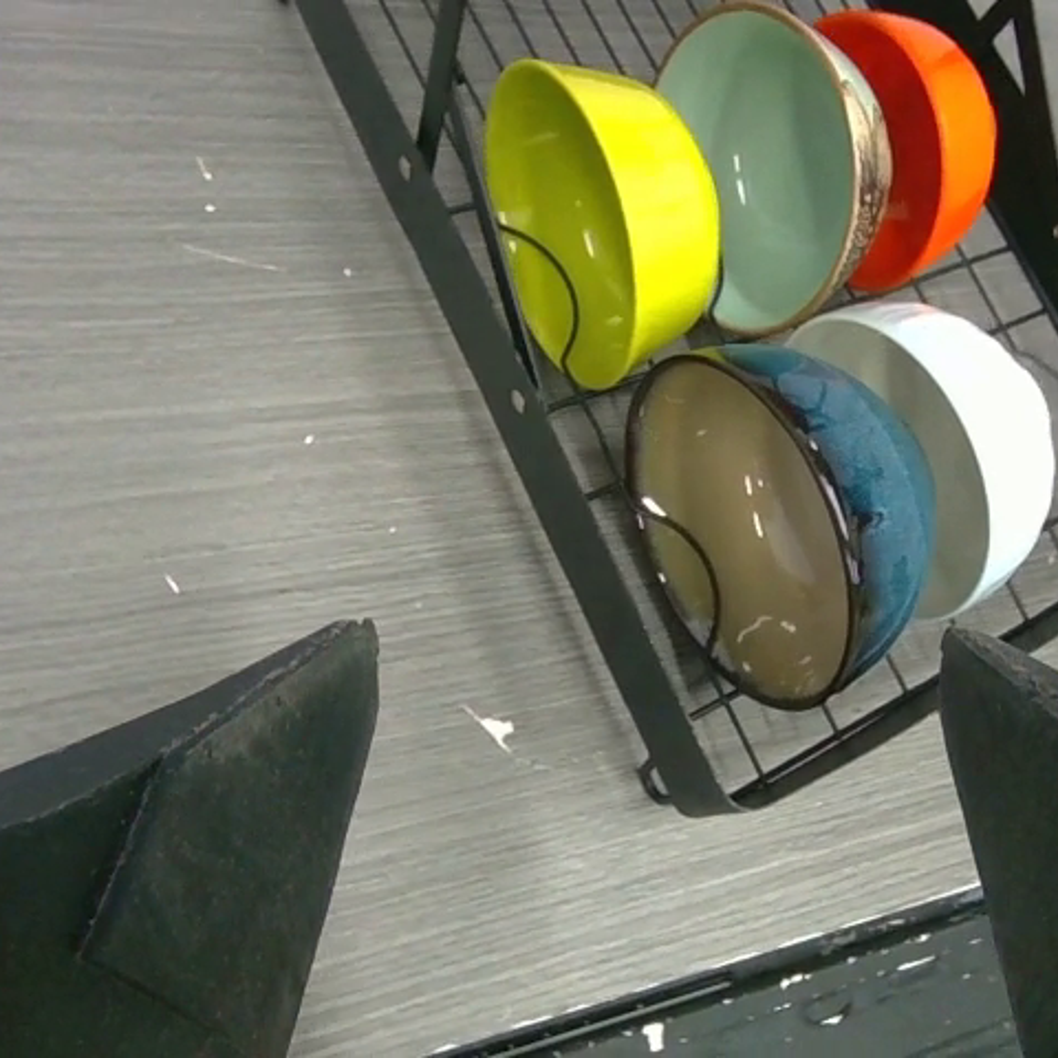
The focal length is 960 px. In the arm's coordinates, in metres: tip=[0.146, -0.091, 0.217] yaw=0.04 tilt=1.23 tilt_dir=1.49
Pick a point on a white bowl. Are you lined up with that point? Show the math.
White bowl: pixel (915, 351)
Where the gripper would land if lowered straight down: (473, 769)
Error right in the picture ≈ 0.114 m
Error up in the picture ≈ 0.121 m
Picture right, in the arm's axes = (cos(yaw), sin(yaw)) = (cos(0.04), sin(0.04)) = (0.999, 0.040)
Picture up, in the arm's axes = (-sin(yaw), cos(yaw)) = (-0.040, 0.999)
Move = error right × picture right + error up × picture up = 0.114 × (0.999, 0.040) + 0.121 × (-0.040, 0.999) = (0.109, 0.125) m
Goal = tip + move = (0.146, -0.091) + (0.109, 0.125) = (0.255, 0.034) m
Distance to move = √(0.109² + 0.125²) = 0.166 m
Lined up (within 0.02 m)? 0.166 ≥ 0.02, so no
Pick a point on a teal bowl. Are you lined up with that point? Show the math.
Teal bowl: pixel (765, 89)
Where the gripper would land if lowered straight down: (473, 769)
Error right in the picture ≈ 0.083 m
Error up in the picture ≈ 0.250 m
Picture right, in the arm's axes = (cos(yaw), sin(yaw)) = (cos(0.04), sin(0.04)) = (0.999, 0.040)
Picture up, in the arm's axes = (-sin(yaw), cos(yaw)) = (-0.040, 0.999)
Move = error right × picture right + error up × picture up = 0.083 × (0.999, 0.040) + 0.250 × (-0.040, 0.999) = (0.073, 0.253) m
Goal = tip + move = (0.146, -0.091) + (0.073, 0.253) = (0.219, 0.162) m
Distance to move = √(0.073² + 0.253²) = 0.263 m
Lined up (within 0.02 m)? 0.263 ≥ 0.02, so no
